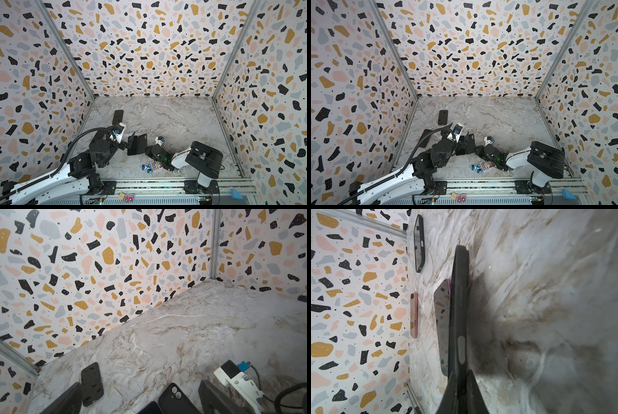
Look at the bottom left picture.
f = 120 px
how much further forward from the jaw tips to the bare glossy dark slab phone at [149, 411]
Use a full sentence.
For the fingertips to be even with the bare glossy dark slab phone at [149, 411], the arm must advance 132 millimetres.
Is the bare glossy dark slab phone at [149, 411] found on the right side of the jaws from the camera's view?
Yep.
